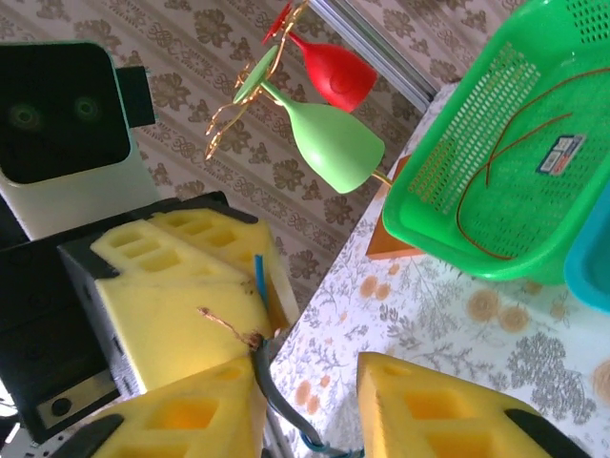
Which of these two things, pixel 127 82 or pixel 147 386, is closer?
pixel 147 386

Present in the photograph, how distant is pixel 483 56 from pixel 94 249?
0.558 metres

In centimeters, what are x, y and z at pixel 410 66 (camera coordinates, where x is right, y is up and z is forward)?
(21.7, 34.3, 78.3)

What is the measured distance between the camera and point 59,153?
0.126 meters

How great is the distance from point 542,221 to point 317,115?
0.276 m

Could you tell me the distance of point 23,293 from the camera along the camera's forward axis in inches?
4.48

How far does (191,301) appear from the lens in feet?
0.271

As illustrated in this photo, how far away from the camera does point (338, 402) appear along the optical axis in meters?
0.525

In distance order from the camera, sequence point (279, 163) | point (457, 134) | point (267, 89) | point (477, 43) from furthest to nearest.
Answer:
point (279, 163) > point (477, 43) > point (457, 134) > point (267, 89)

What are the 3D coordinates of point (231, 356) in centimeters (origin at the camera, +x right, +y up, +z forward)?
(-1.7, -2.9, 8.4)

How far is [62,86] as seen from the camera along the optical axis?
121 mm

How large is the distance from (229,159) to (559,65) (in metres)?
0.554

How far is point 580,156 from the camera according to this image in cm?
41.1

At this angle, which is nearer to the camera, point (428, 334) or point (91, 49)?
point (91, 49)

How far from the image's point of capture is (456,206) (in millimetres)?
524

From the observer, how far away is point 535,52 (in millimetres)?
510

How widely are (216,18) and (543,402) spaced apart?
0.743 m
